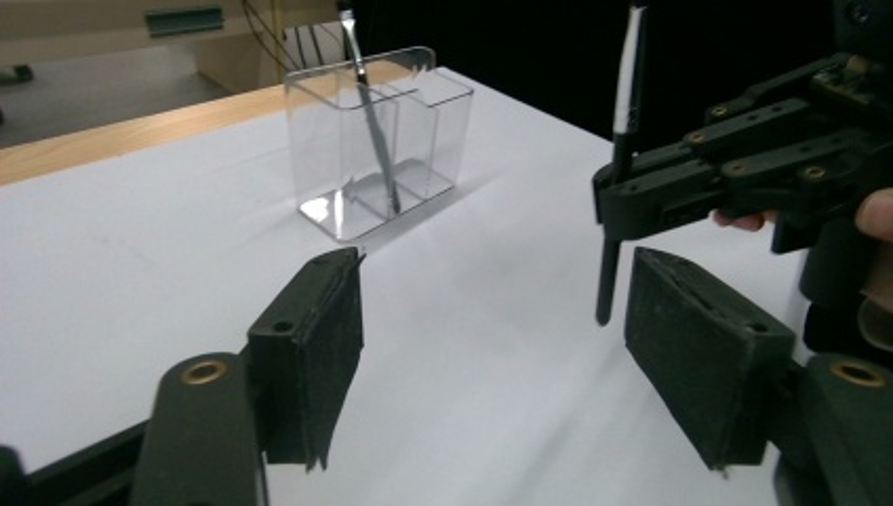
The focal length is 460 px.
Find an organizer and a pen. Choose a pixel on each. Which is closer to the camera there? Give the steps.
Organizer: at (375, 133), depth ≈ 28.5 cm
Pen: at (628, 100), depth ≈ 16.8 cm
Comparison: 16.8 < 28.5
Closer to the camera: pen
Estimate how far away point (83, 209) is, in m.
0.311
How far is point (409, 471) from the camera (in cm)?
21.1
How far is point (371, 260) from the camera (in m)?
0.314
